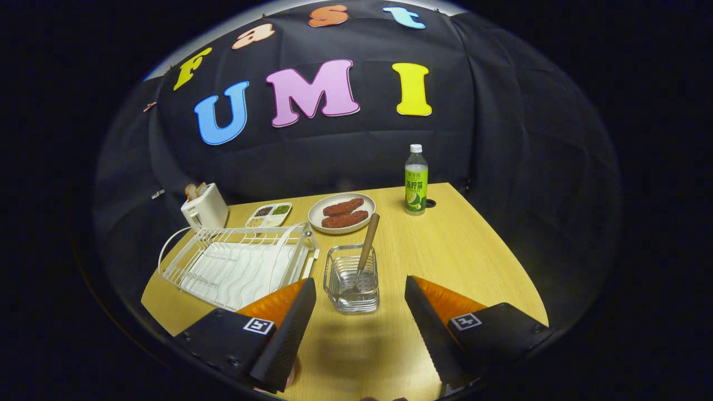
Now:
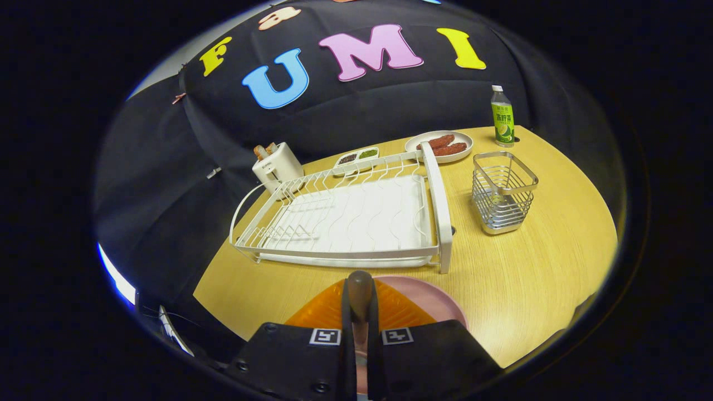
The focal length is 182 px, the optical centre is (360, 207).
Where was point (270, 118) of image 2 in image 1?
[209, 153]
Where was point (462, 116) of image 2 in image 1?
[389, 172]
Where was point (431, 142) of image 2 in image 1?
[337, 207]
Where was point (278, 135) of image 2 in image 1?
[213, 172]
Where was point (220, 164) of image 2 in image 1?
[164, 187]
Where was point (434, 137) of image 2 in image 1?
[343, 200]
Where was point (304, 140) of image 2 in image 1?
[234, 182]
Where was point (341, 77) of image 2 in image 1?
[274, 121]
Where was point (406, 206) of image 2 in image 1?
[283, 275]
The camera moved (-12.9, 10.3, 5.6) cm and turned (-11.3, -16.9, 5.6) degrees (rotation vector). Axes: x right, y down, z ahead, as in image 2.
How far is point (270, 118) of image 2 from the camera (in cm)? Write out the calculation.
In image 1: (209, 153)
Lens distortion: too large to triangulate
Depth by eye: about 65.3 cm
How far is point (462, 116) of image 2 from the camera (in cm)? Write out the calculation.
In image 1: (389, 172)
Lens distortion: too large to triangulate
Depth by eye: about 56.0 cm
